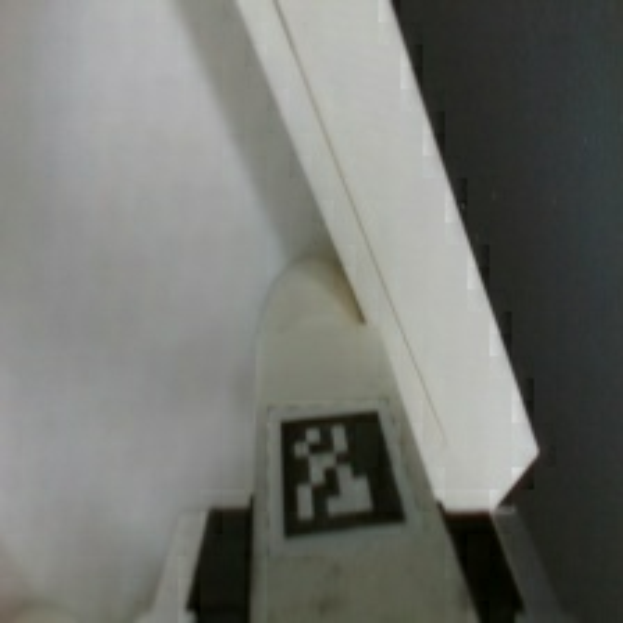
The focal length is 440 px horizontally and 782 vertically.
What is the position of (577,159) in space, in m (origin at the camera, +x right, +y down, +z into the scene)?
(0.083, -0.026, 0.139)

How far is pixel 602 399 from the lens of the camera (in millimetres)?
159

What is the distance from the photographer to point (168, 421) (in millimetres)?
143

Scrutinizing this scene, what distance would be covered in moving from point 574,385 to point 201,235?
13.1 cm

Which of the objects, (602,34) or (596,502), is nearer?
(602,34)

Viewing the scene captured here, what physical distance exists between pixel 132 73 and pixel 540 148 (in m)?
0.12

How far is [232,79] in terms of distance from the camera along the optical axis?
0.12 meters

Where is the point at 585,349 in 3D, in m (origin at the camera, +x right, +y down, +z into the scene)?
(0.094, 0.008, 0.154)

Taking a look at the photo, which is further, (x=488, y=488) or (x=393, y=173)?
(x=488, y=488)

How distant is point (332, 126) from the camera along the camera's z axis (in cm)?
10.3

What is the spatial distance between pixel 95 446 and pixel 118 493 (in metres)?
0.01

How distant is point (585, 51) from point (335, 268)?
0.275 feet

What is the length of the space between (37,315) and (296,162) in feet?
0.27

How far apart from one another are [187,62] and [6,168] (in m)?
0.05

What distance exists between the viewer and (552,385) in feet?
0.51

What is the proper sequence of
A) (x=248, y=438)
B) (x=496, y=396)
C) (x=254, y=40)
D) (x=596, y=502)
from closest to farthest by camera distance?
(x=254, y=40) → (x=496, y=396) → (x=248, y=438) → (x=596, y=502)

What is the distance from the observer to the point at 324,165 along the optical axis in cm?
10.5

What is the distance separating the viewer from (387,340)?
116 millimetres

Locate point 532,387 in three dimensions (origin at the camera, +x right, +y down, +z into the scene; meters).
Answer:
(0.076, 0.016, 0.155)

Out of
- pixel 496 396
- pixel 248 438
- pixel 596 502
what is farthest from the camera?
pixel 596 502

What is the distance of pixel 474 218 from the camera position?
0.461 ft

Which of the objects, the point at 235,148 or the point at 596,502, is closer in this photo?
the point at 235,148

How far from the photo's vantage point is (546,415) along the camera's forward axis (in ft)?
0.52
